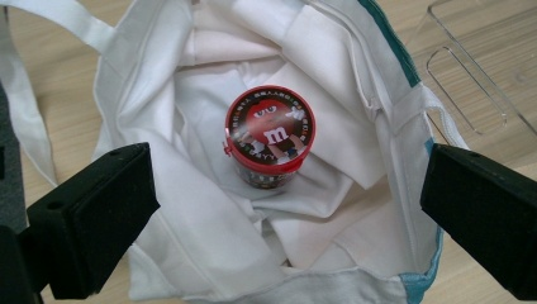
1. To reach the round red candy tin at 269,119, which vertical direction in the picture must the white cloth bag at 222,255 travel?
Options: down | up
up
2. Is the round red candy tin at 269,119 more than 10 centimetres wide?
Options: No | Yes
No
